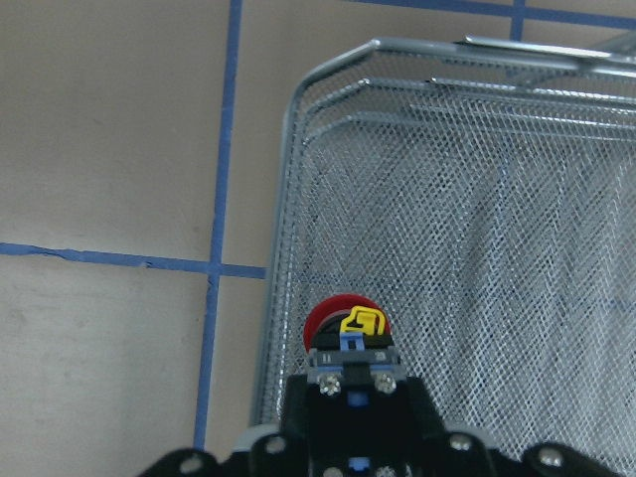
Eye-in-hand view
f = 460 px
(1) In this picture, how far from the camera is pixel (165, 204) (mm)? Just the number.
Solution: 393
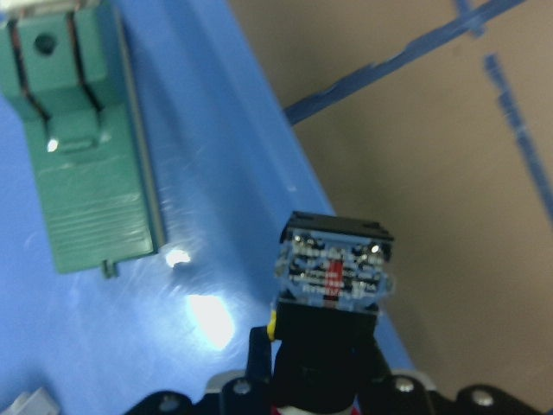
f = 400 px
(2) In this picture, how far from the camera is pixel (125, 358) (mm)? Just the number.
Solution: 210
